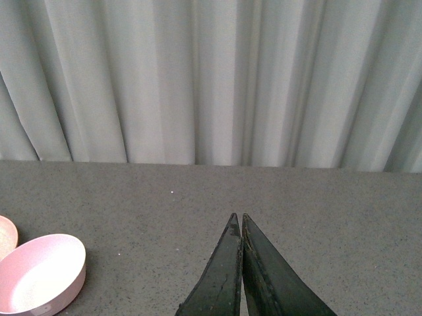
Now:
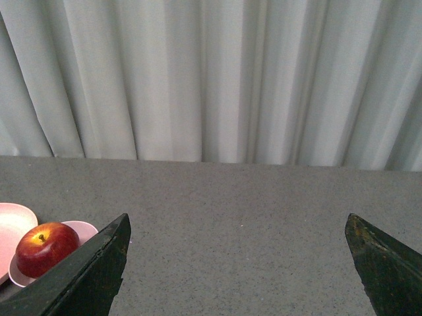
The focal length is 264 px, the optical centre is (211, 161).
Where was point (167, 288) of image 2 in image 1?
[158, 305]
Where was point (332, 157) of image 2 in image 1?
[330, 158]
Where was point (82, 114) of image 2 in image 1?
[68, 115]
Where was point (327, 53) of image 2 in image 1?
[325, 50]
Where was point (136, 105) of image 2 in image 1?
[125, 106]
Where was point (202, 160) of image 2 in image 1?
[196, 163]
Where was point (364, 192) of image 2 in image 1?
[364, 196]
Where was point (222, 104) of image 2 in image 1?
[216, 104]
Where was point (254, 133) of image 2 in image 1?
[250, 134]
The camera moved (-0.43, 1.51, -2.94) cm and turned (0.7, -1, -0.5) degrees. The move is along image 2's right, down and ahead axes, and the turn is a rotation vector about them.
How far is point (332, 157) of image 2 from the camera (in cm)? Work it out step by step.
Same point in image 1: (330, 158)
Lens distortion: small
Without the rotation = (330, 158) rotated by (-0.7, 1, 0.5) degrees = (336, 162)
Disparity in y = 162 - 157 = 5 px, too small to triangulate
Depth by eye: about 69.7 cm
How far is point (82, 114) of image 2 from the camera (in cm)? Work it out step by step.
Same point in image 1: (68, 115)
Lens distortion: small
Without the rotation = (68, 115) rotated by (-0.7, 1, 0.5) degrees = (75, 118)
Disparity in x = 75 - 82 = -7 px, too small to triangulate
Depth by eye: about 66.0 cm
